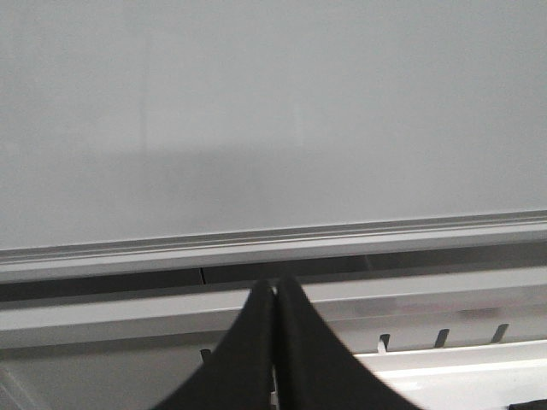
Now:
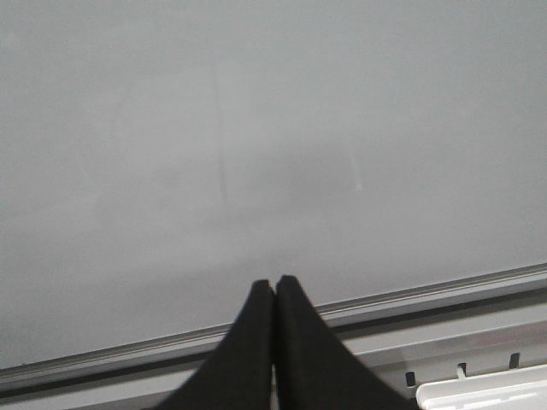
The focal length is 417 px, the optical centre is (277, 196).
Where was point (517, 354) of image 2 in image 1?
[445, 331]
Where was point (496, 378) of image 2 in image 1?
[417, 356]
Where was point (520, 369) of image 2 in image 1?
[444, 349]
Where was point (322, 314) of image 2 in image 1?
[234, 246]
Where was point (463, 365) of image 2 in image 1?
[386, 337]
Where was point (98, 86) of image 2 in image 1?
out of view
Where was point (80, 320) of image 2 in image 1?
out of view
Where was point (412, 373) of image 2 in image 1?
hidden
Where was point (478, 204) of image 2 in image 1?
[445, 124]
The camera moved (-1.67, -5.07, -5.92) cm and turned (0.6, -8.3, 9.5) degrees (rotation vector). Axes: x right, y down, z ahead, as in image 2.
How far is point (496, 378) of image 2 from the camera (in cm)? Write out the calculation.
Same point in image 1: (417, 356)
Lens distortion: small
With the camera's turn undone = (417, 356) rotated by (-0.6, 8.3, -9.5) degrees = (516, 340)
Parallax in y = 340 − 378 = -38 px
Pixels from centre = 340 − 196 = 144 px
Depth = (focal length × move down − pixels from centre × move ahead) ÷ parallax = (417 × (-5.07) − 144 × (-5.92)) ÷ (-38) = (-2114.19 − (-852.48)) ÷ (-38) = -1261.71 ÷ (-38) = 33.2 cm
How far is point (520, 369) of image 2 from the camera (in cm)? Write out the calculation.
Same point in image 1: (444, 349)
Lens distortion: small
With the camera's turn undone = (444, 349) rotated by (-0.6, 8.3, -9.5) degrees = (546, 329)
Parallax in y = 329 − 369 = -40 px
Pixels from centre = 329 − 196 = 133 px
Depth = (focal length × move down − pixels from centre × move ahead) ÷ parallax = (417 × (-5.07) − 133 × (-5.92)) ÷ (-40) = (-2114.19 − (-787.36)) ÷ (-40) = -1326.83 ÷ (-40) = 33.2 cm
